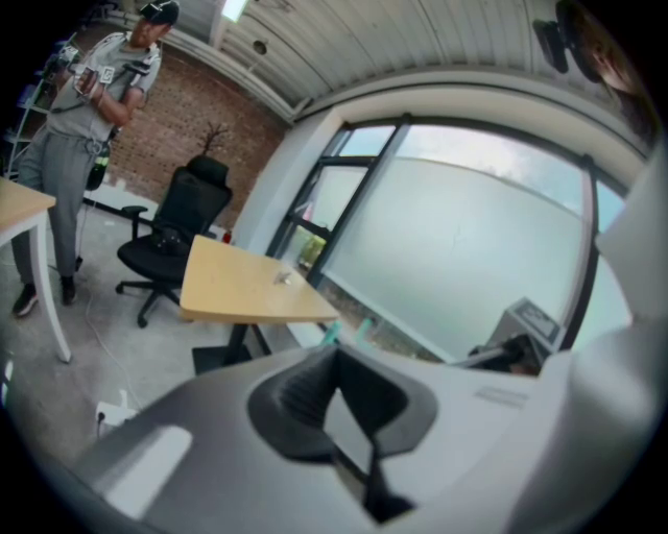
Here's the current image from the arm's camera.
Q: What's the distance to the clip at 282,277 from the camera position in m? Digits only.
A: 0.77
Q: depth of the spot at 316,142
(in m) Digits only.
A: 1.70
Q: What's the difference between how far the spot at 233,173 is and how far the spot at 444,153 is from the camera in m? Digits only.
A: 1.09
